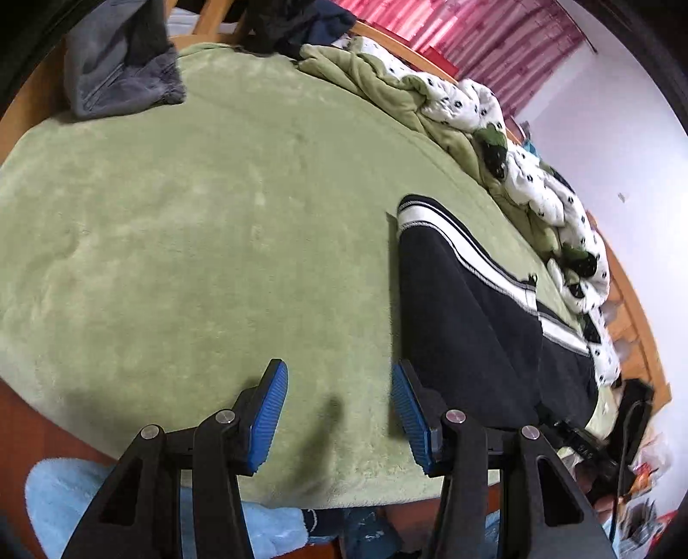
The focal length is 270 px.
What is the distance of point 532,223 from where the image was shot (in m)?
0.768

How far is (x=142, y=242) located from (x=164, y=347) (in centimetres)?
7.2

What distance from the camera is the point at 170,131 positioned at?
0.643ft

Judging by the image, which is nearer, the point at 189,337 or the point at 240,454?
the point at 240,454

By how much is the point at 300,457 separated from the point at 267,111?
16.61 inches

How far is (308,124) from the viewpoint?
347 millimetres

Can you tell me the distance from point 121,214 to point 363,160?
331mm

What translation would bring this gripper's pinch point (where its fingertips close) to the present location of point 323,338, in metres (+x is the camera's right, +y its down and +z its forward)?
(-0.011, -0.010, 0.038)

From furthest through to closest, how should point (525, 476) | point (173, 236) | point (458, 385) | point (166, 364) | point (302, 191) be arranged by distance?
1. point (302, 191)
2. point (458, 385)
3. point (173, 236)
4. point (166, 364)
5. point (525, 476)

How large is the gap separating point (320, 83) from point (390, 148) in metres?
0.355

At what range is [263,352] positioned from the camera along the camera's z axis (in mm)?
144

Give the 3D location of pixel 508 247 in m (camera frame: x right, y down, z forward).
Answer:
(0.425, -0.132, 0.562)

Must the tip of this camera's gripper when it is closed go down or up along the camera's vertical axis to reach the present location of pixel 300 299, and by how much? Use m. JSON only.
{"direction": "up", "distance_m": 0.034}

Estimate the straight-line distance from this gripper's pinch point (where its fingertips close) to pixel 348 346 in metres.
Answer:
0.046

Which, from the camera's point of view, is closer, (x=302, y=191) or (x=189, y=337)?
(x=189, y=337)

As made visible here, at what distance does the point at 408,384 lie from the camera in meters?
0.097

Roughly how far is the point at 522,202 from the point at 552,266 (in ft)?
0.966

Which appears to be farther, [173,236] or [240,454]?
[173,236]

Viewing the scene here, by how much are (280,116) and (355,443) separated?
0.413 meters

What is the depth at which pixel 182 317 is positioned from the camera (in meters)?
0.128

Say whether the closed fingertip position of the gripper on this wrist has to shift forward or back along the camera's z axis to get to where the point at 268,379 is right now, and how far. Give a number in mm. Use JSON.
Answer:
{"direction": "back", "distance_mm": 29}

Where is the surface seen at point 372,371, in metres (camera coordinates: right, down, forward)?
(0.022, 0.049, 0.176)

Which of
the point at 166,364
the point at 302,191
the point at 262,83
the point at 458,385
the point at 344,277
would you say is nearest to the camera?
the point at 166,364

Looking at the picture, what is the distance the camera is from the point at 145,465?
0.048m

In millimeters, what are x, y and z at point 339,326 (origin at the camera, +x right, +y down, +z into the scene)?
(0, 19, 180)

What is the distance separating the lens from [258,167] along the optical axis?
0.231 metres

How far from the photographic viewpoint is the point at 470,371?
0.174 metres
